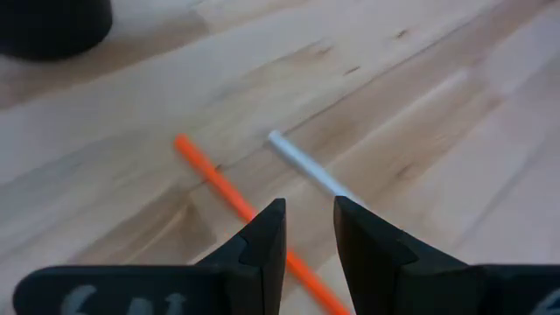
**Question:** Which horizontal direction in the image must a gripper holding the white pencil at 294,154 go to deliver it to the orange pencil at 185,147, left or right?
**Answer:** left

**Question:** Which way should the wrist camera pan, right or left, to push the orange pencil at 185,147 out of the image soonest?
**Answer:** right

